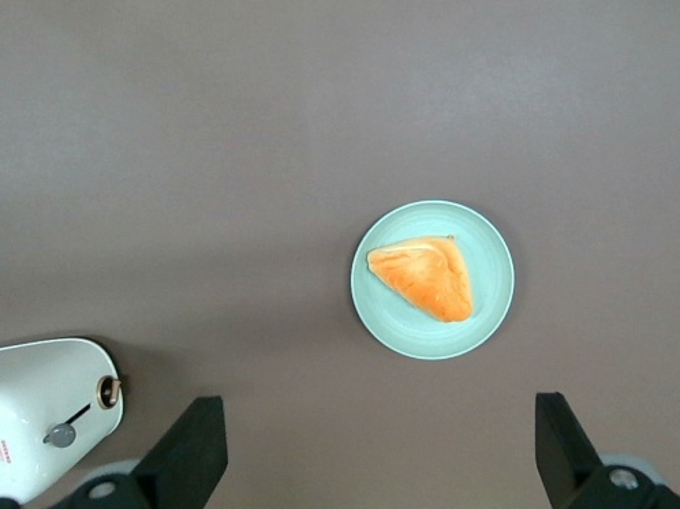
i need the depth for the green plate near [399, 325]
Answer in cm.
65.6 cm

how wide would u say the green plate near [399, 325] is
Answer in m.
0.200 m

